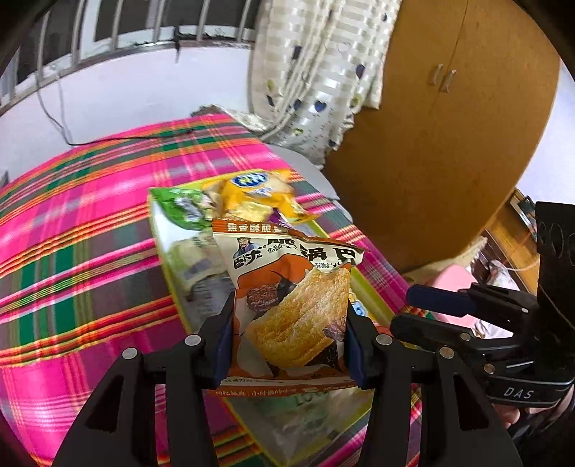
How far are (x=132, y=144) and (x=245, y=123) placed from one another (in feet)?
1.448

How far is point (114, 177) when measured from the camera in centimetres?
26.7

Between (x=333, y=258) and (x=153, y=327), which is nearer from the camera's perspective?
(x=333, y=258)

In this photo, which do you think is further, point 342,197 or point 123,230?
point 342,197

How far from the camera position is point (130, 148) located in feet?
1.087

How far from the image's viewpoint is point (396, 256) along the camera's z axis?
0.920 meters

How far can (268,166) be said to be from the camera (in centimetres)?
36.1

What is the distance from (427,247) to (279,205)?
2.644ft

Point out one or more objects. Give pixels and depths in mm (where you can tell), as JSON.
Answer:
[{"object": "orange-and-white crinkly foil snack bag", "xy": [293, 294], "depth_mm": 88}, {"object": "pink plaid cloth", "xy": [89, 222]}]

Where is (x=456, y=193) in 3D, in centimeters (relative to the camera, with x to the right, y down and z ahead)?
(60.6, -17.0, 60.2)

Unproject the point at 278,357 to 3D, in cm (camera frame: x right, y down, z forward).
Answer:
(-0.3, 4.7, 8.1)

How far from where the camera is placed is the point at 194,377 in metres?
0.058

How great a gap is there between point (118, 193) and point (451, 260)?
0.991 m

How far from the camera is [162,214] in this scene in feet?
0.750

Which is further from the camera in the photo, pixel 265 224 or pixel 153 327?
pixel 153 327

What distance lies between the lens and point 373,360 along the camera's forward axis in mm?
69

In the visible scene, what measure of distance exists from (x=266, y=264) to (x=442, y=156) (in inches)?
32.27

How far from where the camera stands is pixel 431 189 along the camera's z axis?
68.3 cm
